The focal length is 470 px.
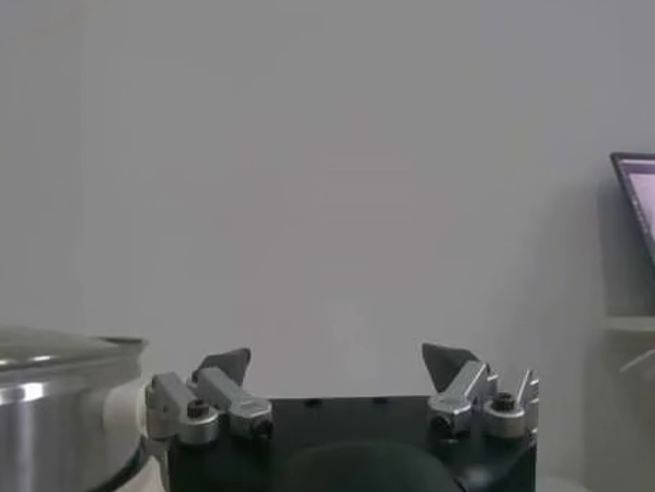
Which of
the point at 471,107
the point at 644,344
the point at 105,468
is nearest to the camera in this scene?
the point at 105,468

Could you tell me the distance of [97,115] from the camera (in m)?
0.65

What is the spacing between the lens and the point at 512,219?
0.69 metres

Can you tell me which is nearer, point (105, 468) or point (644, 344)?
point (105, 468)

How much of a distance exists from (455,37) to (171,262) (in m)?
0.54

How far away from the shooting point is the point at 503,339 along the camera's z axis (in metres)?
0.67

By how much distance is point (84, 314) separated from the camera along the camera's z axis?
619 millimetres

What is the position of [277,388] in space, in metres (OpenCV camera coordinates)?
(-0.068, 0.194, 0.633)

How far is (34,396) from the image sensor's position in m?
0.21

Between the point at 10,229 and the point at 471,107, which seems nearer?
the point at 10,229

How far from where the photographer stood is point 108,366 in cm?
25.0

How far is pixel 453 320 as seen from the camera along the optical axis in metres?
0.67

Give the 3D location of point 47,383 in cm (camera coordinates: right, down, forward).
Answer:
(-12.9, 6.3, 21.2)

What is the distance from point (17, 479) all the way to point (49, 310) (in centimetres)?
47.7

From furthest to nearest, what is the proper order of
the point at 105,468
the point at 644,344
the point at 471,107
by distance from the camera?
the point at 471,107 > the point at 644,344 > the point at 105,468

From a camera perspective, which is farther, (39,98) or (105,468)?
(39,98)

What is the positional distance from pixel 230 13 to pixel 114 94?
204 millimetres

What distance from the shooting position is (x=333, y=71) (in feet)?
2.26

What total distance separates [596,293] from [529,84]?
1.081ft

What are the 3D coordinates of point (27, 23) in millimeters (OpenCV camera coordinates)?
(-419, -311, 652)

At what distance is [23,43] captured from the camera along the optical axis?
2.128 feet

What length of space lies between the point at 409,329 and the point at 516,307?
161 mm

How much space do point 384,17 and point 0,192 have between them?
59.5cm
